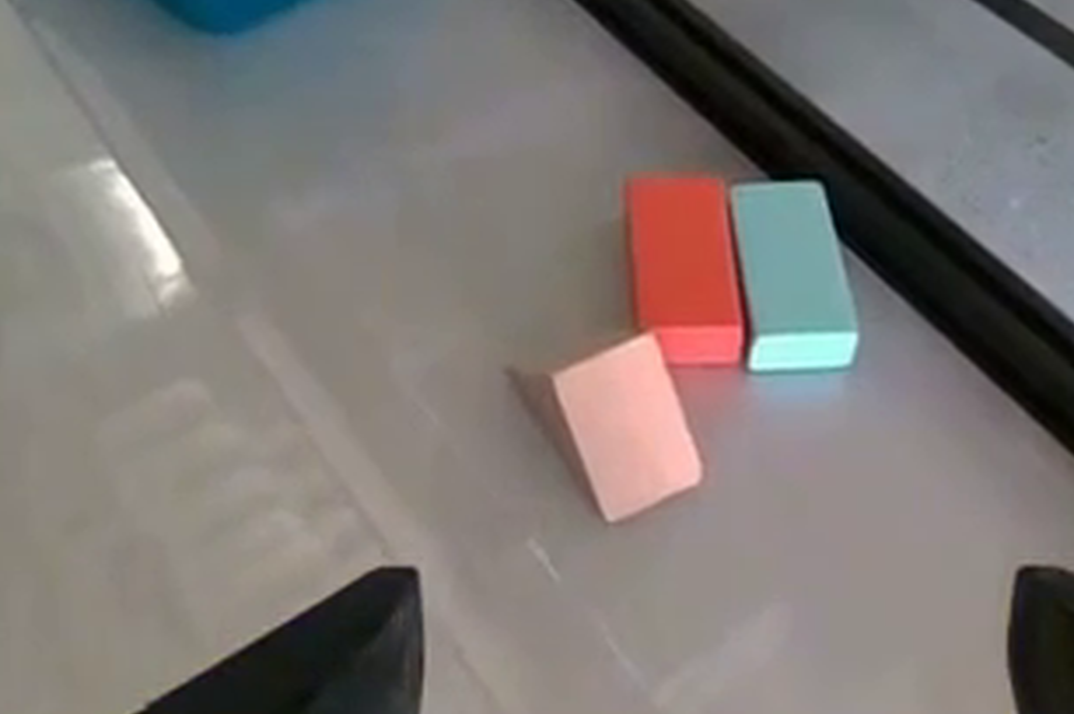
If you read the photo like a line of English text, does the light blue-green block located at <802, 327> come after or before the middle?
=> After.
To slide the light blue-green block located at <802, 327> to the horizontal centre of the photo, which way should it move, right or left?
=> Left.
